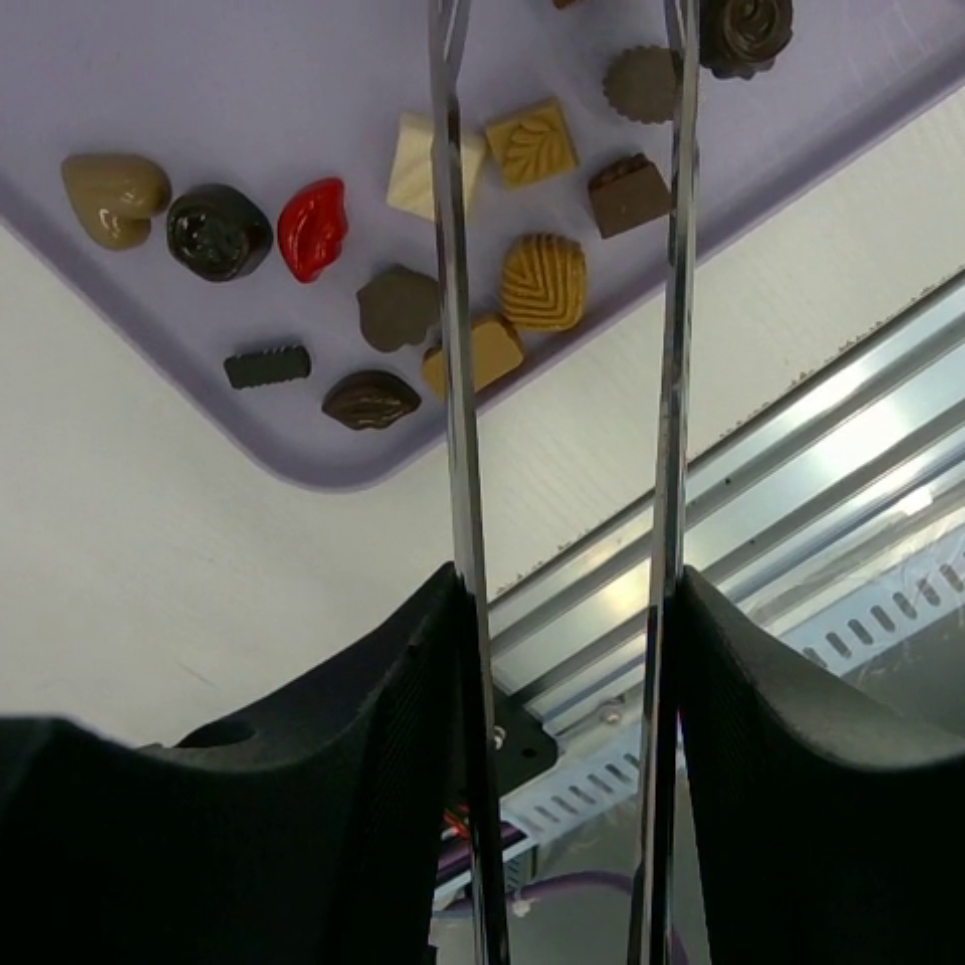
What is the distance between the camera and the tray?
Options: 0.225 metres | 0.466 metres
0.225 metres
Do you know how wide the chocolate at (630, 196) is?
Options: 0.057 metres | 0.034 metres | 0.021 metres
0.021 metres
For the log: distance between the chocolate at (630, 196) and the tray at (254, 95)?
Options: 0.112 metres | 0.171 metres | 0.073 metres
0.112 metres
